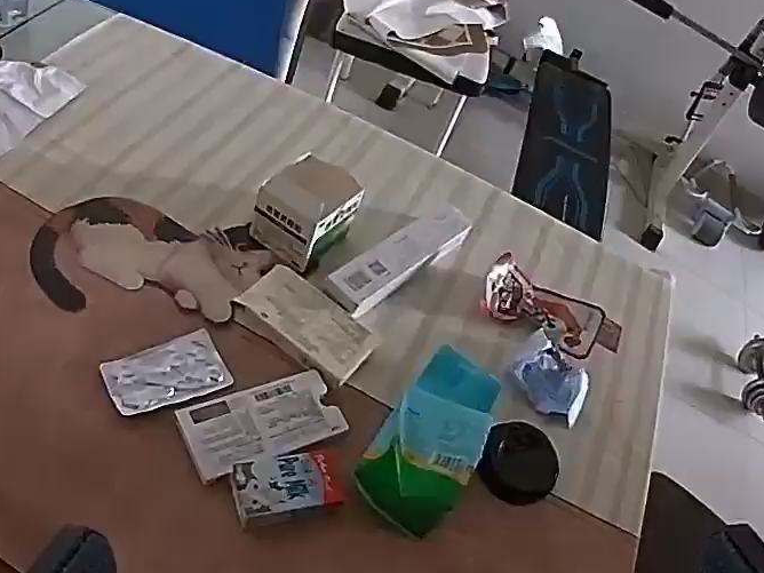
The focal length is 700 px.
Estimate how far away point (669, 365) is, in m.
1.97
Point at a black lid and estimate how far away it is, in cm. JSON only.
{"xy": [518, 461], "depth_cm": 68.0}
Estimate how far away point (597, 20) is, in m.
2.36
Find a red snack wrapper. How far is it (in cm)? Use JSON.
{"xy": [506, 288], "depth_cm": 80.8}
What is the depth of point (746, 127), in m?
2.48
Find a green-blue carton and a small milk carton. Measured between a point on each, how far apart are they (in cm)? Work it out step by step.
Green-blue carton: pixel (430, 453), depth ≈ 61.9 cm
Small milk carton: pixel (287, 487), depth ≈ 57.1 cm
Difference in the image plane ≈ 12.3 cm
Depth difference = 61.9 - 57.1 = 4.8 cm
Distance = sqrt(difference in the image plane^2 + depth difference^2) = sqrt(12.3^2 + 4.8^2) = 13.2 cm
